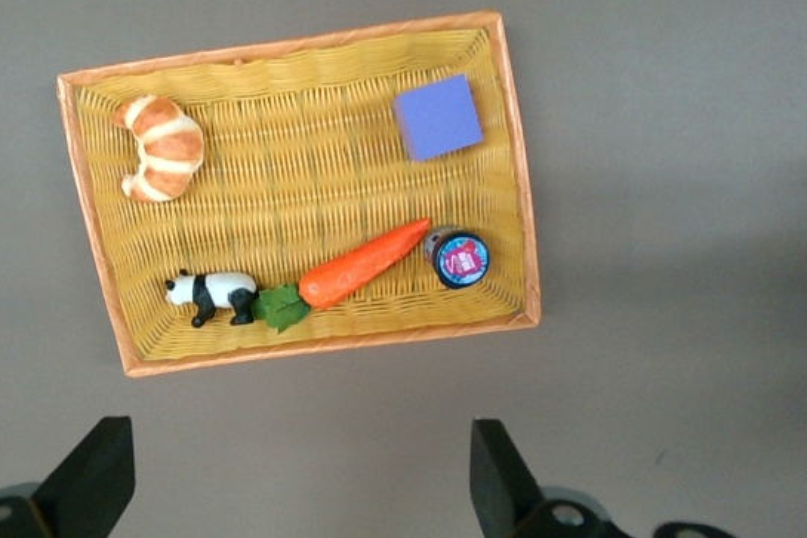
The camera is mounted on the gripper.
How far in front of the end effector tip, along its axis, is the basket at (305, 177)?
1) 12.2 cm
2) 22.5 cm
3) 41.4 cm
3)
What is the depth gap between the gripper fingertips and the croissant, along the approach direction only?
1) 111.6 cm
2) 36.8 cm
3) 194.3 cm
4) 64.0 cm
2)
how much do we translate the arm in the plane perpendicular to the gripper's axis to target the croissant
1) left 14.2 cm; down 11.8 cm
2) right 14.2 cm; up 11.8 cm
3) left 14.2 cm; up 11.8 cm
4) right 14.2 cm; down 11.8 cm
3)
In the picture from the camera on the wrist, what's the up/down difference between the basket and the gripper's direction line?
1) down 8.5 cm
2) up 8.5 cm
2)
